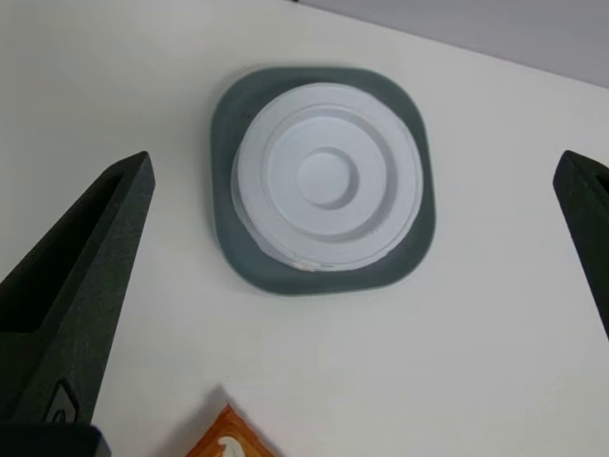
the white disc at pixel [329, 169] est. width (m) ... 0.113
